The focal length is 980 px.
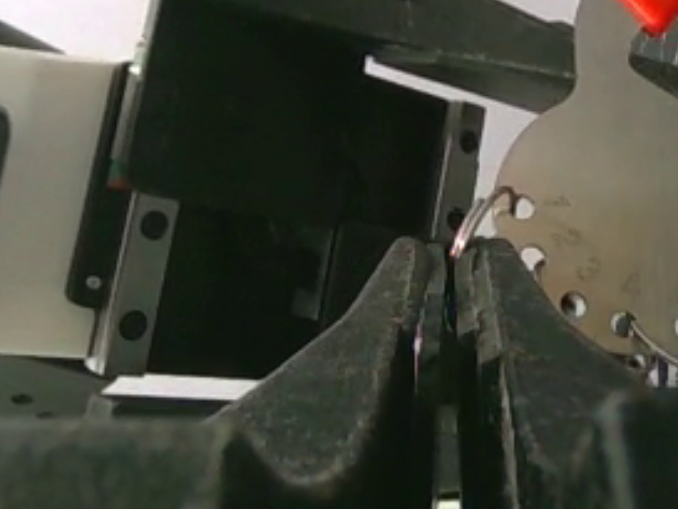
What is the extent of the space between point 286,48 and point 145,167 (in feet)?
0.12

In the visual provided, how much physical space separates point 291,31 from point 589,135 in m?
0.07

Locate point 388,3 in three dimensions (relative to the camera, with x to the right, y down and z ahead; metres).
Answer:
(0.010, -0.049, 0.189)

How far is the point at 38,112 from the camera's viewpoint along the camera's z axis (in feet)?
0.64

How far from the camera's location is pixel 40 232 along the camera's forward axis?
20.2cm

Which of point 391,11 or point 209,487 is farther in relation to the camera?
point 391,11

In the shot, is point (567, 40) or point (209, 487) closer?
point (209, 487)

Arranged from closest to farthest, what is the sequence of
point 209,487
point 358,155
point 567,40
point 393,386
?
1. point 209,487
2. point 393,386
3. point 567,40
4. point 358,155

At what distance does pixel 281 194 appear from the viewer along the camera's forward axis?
0.21 metres

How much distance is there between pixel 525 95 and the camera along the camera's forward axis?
204 millimetres

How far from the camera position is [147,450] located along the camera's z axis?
0.04m

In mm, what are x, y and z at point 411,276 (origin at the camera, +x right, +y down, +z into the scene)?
(9, 3, 124)

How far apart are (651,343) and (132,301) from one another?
0.339ft

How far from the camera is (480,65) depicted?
0.19 meters

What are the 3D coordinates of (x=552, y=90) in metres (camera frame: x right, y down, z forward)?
(0.044, -0.033, 0.195)

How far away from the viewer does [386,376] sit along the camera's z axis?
0.09m

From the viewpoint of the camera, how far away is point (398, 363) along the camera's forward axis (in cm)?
9.7

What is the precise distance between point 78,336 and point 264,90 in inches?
2.41

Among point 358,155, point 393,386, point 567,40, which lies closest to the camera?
point 393,386

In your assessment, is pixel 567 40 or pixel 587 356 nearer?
pixel 587 356

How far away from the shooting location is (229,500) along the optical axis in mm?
40

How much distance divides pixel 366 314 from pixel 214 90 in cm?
9.7

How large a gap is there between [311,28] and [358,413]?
12.2 centimetres
